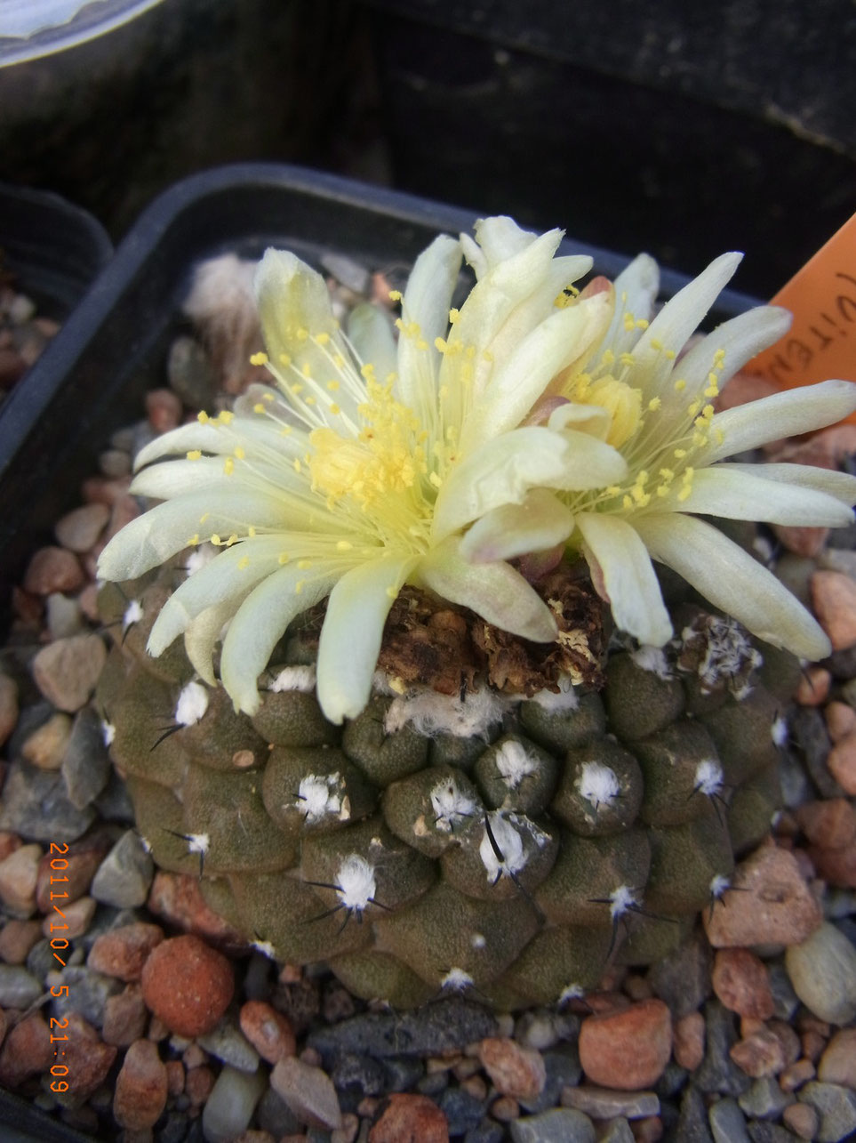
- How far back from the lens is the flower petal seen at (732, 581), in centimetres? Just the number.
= 10.0
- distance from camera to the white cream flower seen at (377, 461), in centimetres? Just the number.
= 10.5
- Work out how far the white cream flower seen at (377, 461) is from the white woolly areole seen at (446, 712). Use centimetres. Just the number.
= 1.9
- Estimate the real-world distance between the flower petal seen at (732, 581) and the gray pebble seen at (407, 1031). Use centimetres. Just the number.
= 4.6
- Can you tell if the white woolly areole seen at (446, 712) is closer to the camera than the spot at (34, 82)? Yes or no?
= yes
